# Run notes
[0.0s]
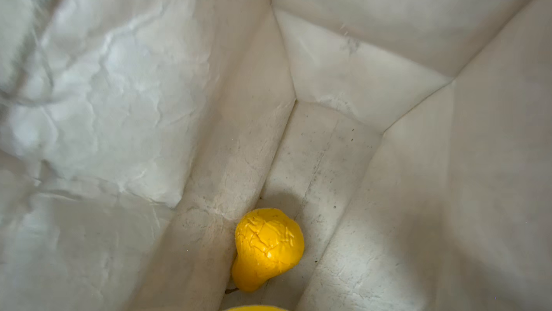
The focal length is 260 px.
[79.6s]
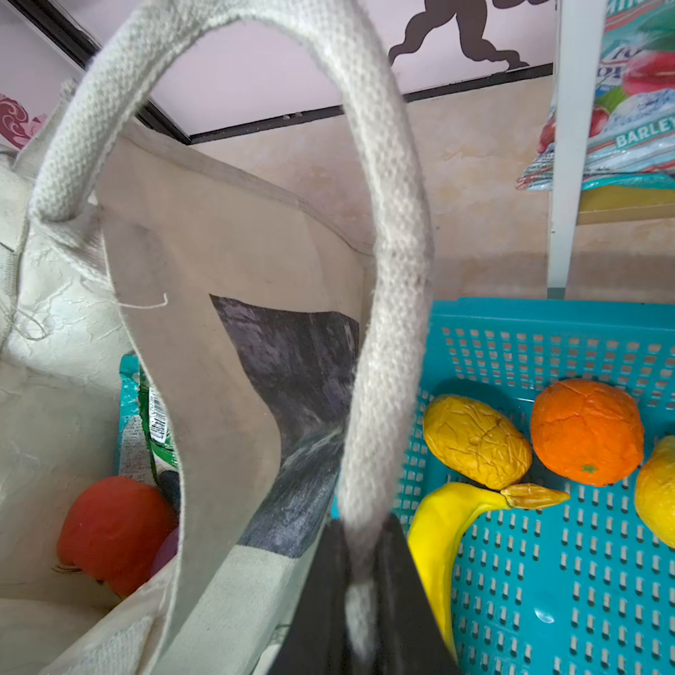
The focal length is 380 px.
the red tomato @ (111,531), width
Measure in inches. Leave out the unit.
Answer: 2.8
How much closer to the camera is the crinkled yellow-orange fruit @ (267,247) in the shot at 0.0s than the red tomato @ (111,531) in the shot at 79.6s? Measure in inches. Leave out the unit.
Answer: 1.7
